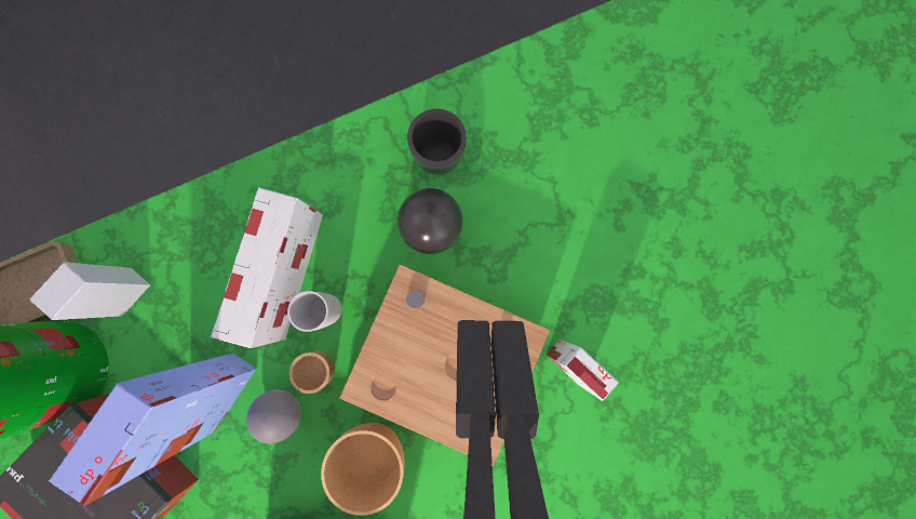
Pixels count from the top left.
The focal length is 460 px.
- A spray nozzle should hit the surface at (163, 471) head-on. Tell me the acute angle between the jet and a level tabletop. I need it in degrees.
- 0 deg
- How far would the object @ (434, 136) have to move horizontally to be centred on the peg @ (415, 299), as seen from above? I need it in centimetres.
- 13cm
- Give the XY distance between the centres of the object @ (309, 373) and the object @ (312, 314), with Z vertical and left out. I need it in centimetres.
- 5cm
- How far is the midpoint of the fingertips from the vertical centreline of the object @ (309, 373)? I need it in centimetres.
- 14cm
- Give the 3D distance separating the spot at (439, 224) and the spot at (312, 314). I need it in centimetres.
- 14cm
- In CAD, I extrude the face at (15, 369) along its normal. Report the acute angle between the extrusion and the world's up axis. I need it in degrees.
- 89 deg
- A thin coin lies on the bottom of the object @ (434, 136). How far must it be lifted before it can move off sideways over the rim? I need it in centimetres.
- 5cm
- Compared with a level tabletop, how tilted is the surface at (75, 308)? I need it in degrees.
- 90 deg
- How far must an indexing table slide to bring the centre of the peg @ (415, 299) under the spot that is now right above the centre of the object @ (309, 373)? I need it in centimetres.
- 11cm
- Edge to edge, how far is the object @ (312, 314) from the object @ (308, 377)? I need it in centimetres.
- 2cm
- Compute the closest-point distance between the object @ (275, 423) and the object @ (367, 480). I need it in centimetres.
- 4cm
